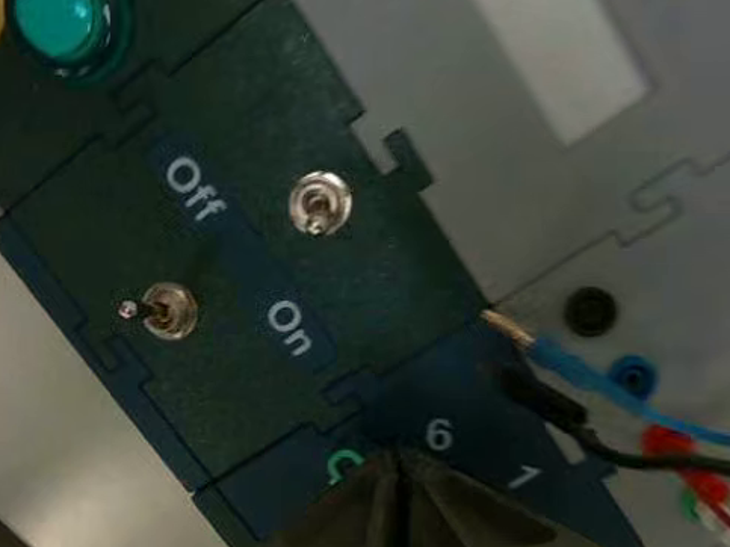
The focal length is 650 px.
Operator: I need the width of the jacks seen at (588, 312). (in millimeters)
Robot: 14
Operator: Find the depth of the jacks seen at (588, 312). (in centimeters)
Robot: 17.5
